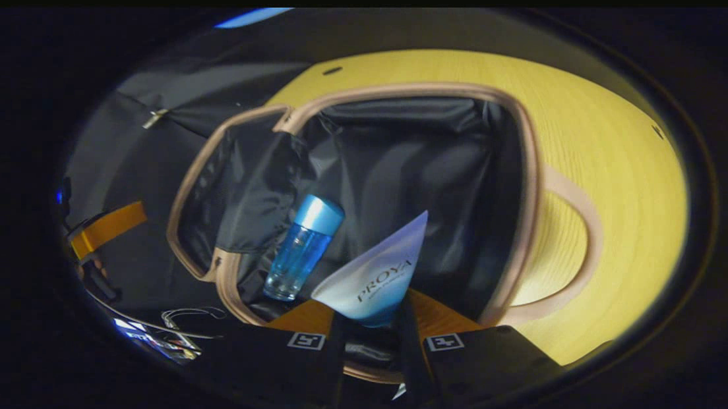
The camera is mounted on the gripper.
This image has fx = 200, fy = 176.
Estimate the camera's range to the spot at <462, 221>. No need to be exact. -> approx. 17 centimeters
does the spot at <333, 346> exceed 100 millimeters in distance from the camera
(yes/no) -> no
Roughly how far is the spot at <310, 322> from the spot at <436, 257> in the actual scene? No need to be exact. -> approx. 13 centimeters
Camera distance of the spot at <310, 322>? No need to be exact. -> approx. 9 centimeters
